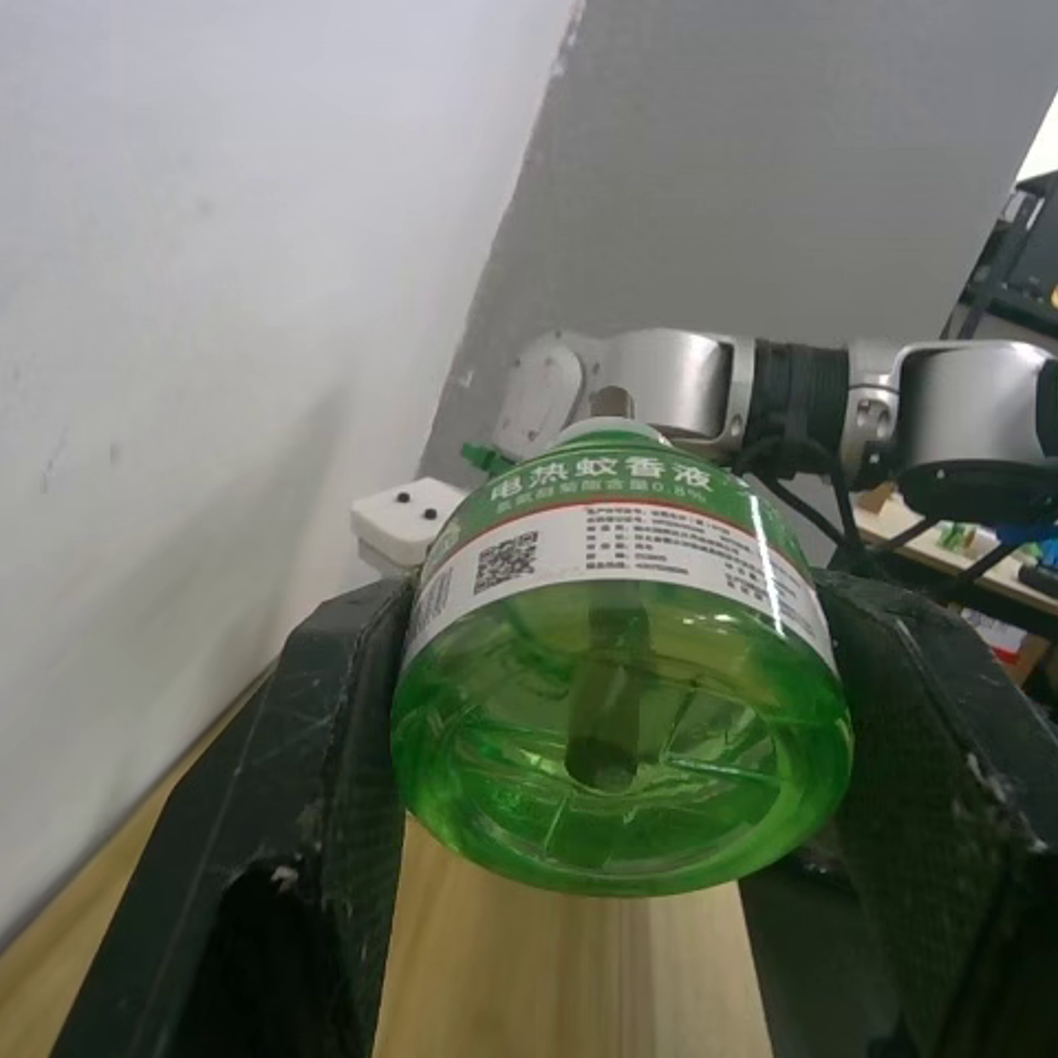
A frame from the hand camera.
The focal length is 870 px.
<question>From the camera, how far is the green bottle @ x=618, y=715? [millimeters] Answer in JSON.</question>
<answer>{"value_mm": 76}</answer>
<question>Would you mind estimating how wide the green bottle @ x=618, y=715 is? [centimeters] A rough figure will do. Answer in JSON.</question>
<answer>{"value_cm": 4}</answer>
